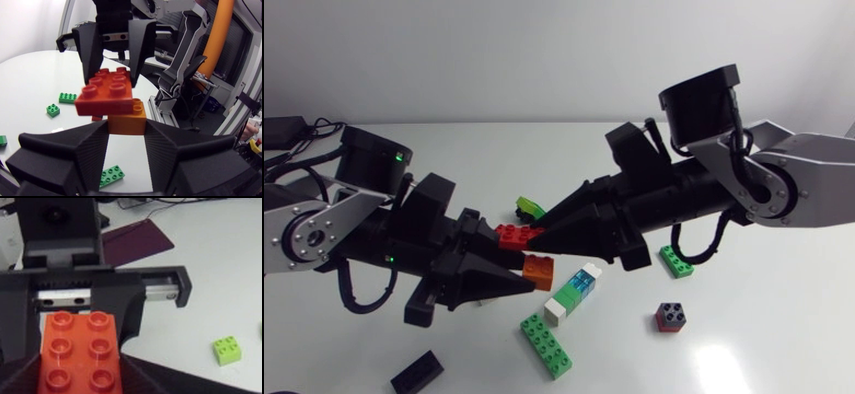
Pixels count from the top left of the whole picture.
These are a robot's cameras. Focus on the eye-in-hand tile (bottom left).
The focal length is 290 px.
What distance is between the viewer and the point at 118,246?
0.791 meters

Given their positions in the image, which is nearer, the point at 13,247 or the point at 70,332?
the point at 70,332

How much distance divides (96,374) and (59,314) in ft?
0.100

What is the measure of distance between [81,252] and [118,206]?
1005 mm

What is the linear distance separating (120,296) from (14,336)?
0.198 ft

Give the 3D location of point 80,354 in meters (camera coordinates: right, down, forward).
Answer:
(-0.020, 0.023, 0.114)

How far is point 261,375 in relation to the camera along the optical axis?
343 mm

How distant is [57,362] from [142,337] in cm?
36.1

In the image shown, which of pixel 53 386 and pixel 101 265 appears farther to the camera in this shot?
pixel 101 265

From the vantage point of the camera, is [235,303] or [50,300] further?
[235,303]

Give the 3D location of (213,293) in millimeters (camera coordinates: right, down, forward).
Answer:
(148, -3, 511)

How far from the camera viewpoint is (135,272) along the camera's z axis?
178 mm

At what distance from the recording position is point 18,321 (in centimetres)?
14.7

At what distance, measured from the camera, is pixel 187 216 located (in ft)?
2.768

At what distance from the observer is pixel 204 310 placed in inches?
18.93

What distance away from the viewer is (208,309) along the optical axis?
48.1 centimetres

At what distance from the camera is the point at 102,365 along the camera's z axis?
0.112 metres
